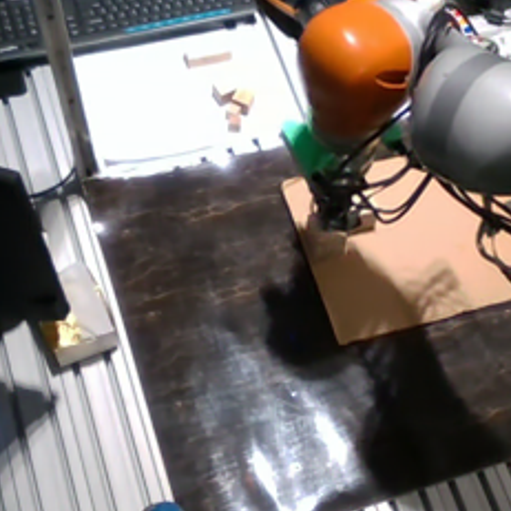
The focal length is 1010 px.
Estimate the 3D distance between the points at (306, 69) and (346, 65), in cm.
6.1
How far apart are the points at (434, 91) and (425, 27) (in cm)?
17.6
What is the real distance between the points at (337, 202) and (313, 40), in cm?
31.6
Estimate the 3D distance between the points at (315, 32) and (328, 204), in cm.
34.5
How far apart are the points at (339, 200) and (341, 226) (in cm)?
4.0
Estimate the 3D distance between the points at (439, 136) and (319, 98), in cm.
19.5
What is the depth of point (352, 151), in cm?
120.7
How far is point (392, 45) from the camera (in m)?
1.063
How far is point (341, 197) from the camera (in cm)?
132.8
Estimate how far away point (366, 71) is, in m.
1.050
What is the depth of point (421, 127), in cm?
98.2
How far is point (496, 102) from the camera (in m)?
0.930
